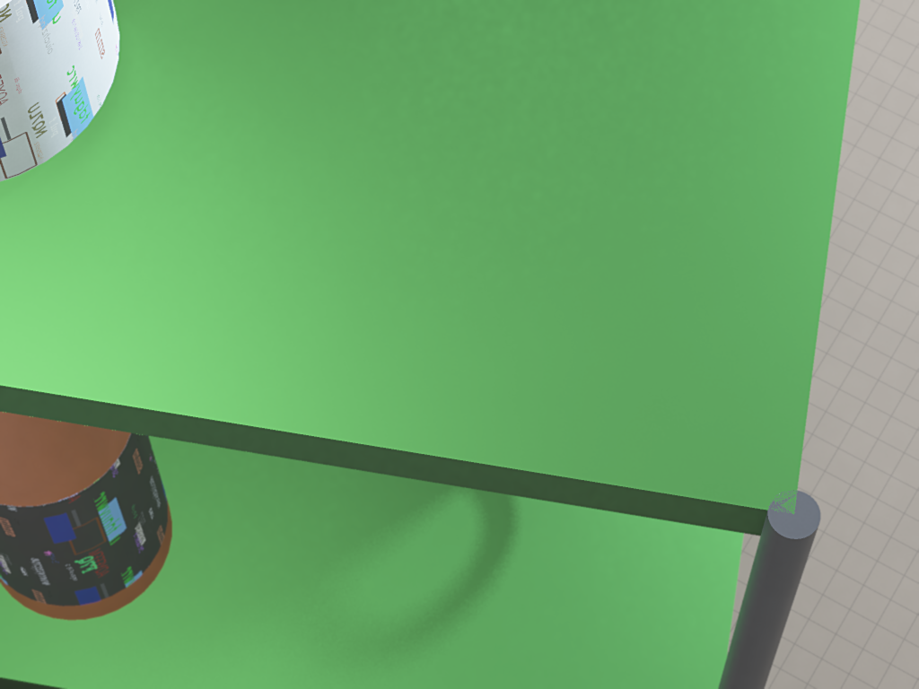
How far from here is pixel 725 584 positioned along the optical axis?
88.1cm

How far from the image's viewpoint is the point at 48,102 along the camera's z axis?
0.633 metres

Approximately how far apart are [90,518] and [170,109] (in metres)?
0.188

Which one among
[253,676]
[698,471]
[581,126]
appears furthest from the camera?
[253,676]

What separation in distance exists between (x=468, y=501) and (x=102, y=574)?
0.140m

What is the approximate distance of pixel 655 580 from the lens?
882mm

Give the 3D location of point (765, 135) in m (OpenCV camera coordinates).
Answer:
(0.084, -0.057, 0.661)

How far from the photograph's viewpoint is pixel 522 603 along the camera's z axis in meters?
0.878

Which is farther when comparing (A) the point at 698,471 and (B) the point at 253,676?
(B) the point at 253,676

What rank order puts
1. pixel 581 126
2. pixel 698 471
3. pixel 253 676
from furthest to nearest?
pixel 253 676 > pixel 581 126 > pixel 698 471

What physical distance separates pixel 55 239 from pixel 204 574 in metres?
0.262

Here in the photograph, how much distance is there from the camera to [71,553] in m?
0.821

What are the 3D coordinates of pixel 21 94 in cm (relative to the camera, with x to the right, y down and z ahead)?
(-11.3, -6.4, 62.1)

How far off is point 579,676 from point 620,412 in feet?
0.859

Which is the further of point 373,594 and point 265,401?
point 373,594

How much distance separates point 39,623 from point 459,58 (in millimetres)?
312

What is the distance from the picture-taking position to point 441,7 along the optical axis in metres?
0.681

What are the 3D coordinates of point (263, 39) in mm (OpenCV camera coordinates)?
(-55, -86, 677)

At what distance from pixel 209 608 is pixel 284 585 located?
2.9cm

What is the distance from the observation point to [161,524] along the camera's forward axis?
2.838ft

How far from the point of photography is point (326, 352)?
0.633 m

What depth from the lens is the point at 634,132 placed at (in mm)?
662
